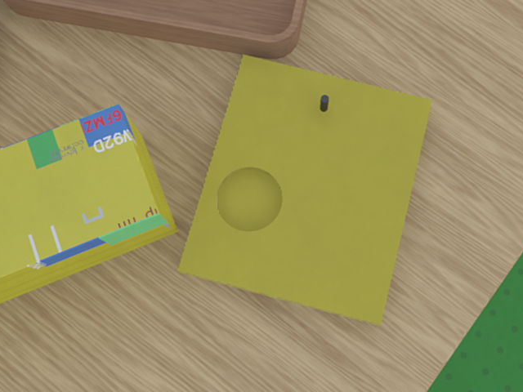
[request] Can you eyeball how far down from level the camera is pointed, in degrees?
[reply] 77°
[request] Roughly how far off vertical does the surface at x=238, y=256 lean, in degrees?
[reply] 90°
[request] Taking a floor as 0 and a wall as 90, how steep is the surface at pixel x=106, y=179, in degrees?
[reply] 0°
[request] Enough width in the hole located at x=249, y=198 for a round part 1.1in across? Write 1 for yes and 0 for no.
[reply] 1
